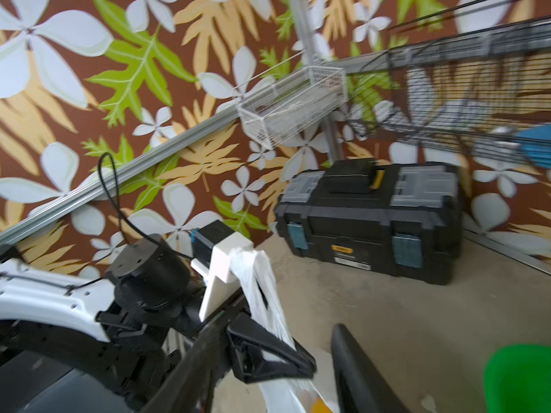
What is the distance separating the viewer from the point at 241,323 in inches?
8.45

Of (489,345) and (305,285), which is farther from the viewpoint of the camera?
(305,285)

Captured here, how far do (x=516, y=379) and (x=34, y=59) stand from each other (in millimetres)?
949

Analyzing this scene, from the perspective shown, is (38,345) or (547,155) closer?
(547,155)

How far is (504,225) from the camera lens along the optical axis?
50.5 cm

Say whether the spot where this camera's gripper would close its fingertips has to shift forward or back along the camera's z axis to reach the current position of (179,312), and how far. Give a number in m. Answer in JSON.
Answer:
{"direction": "forward", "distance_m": 0.170}

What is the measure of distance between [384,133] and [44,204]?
881mm

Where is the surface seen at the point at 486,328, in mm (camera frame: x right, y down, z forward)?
(373, 201, 413)

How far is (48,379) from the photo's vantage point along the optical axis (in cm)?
69.5

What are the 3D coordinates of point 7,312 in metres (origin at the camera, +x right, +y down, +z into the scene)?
(-0.335, 0.124, 0.286)

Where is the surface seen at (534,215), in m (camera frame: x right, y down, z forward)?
(0.497, 0.016, 0.447)

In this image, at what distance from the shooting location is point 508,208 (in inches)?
19.01

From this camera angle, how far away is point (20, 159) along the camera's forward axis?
500 mm

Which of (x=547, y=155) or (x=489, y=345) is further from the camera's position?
(x=489, y=345)

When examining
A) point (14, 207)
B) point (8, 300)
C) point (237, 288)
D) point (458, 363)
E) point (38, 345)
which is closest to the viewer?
point (237, 288)

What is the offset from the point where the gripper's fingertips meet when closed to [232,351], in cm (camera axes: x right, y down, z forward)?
(-4.0, 7.7, 12.3)

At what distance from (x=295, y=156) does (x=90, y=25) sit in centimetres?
60.5

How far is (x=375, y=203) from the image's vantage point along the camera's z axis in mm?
484

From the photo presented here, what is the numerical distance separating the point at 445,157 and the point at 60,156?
89.0cm

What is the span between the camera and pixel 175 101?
59.8cm

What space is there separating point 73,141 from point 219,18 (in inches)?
17.68

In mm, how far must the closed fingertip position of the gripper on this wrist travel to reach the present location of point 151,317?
227

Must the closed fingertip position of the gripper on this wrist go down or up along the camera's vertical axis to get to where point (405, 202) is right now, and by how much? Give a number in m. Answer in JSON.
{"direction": "up", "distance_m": 0.058}

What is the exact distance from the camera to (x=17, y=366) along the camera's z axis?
0.765 m

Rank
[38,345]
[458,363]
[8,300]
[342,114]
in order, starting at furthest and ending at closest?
[342,114] → [458,363] → [38,345] → [8,300]

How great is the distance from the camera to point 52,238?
1.874 feet

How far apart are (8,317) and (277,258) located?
22.16 inches
